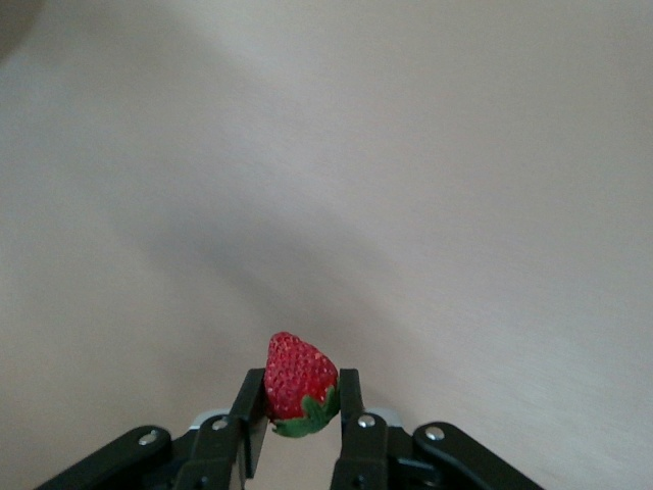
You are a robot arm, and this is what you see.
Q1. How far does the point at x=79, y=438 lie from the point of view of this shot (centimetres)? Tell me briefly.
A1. I'd estimate 23.6 centimeters.

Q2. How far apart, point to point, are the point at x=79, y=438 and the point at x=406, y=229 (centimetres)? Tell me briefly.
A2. Estimated: 23.2 centimeters.

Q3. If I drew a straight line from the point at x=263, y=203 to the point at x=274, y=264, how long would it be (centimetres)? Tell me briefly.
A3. 3.9 centimeters or so.

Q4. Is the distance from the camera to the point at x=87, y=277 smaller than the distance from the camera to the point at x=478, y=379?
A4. Nope.

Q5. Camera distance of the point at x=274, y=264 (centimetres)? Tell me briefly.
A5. Somewhere near 23.3 centimeters.

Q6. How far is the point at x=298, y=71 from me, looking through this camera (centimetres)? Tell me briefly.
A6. Around 25.1 centimeters.

